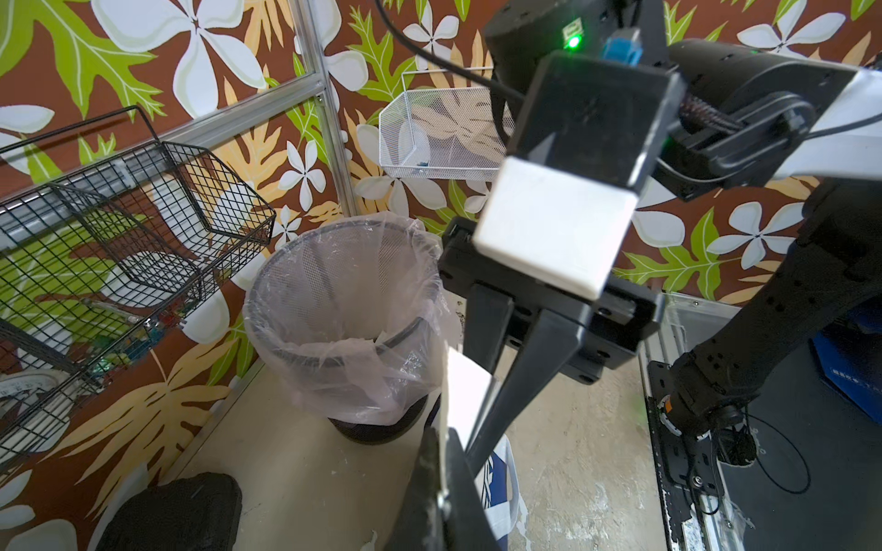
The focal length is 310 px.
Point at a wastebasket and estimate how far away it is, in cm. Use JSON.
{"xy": [344, 308], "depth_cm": 53.5}
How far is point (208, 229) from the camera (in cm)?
46.3
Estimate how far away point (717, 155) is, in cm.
15.3
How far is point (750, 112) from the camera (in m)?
0.15
